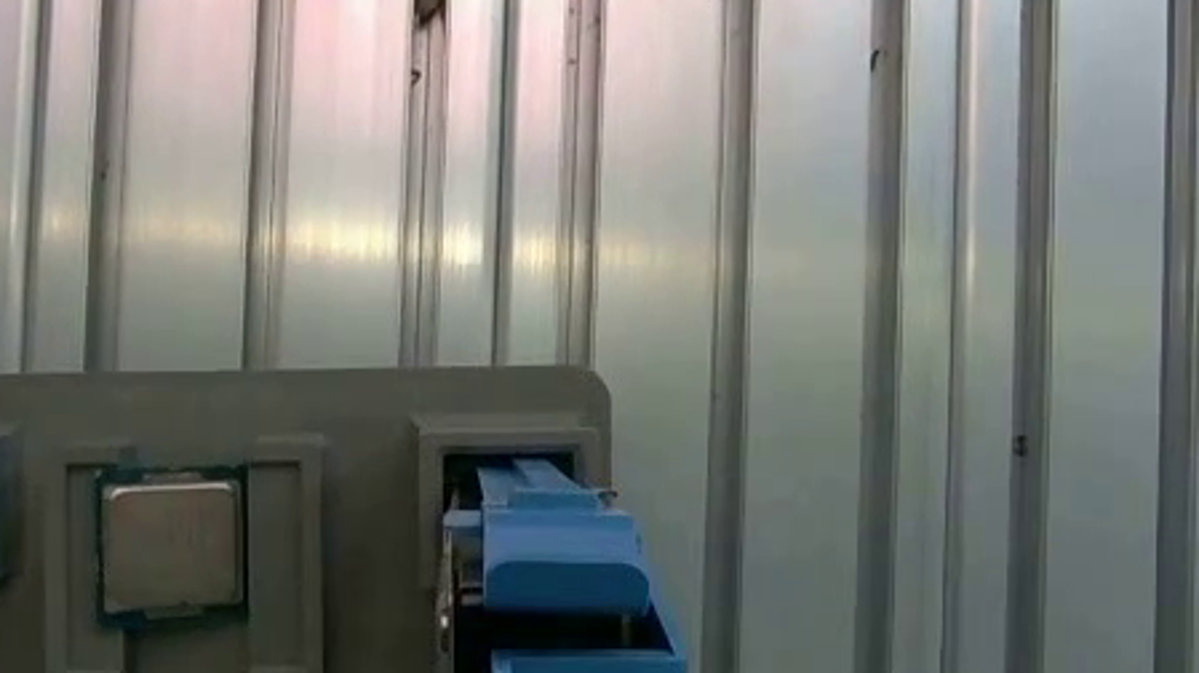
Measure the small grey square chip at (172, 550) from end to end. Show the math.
Actual size ≈ 3.2 cm
Edges: (172, 474), (172, 610)
Size in the image = 610 − 474 = 136 px
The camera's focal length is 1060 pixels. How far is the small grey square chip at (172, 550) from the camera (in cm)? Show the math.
Depth = focal length × actual size ÷ size in the image = 1060 × 3.2 ÷ 136 = 24.9 cm
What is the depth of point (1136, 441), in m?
0.28
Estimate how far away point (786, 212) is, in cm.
27.6
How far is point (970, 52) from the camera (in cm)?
27.9
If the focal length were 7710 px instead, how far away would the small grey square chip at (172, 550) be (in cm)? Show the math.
Depth = focal length × actual size ÷ size in the image = 7710 × 3.2 ÷ 136 = 181.4 cm
